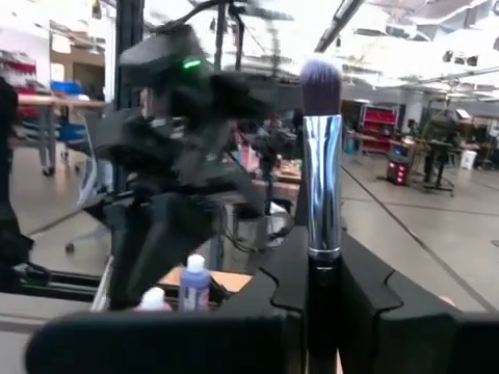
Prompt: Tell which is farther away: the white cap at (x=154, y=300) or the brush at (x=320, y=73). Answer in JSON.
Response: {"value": "white cap"}

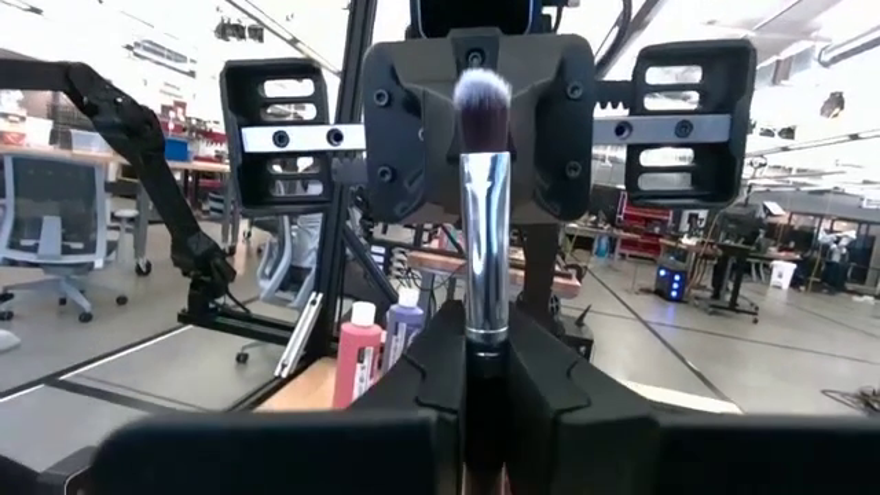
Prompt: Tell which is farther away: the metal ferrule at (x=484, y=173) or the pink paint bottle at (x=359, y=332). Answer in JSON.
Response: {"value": "pink paint bottle"}

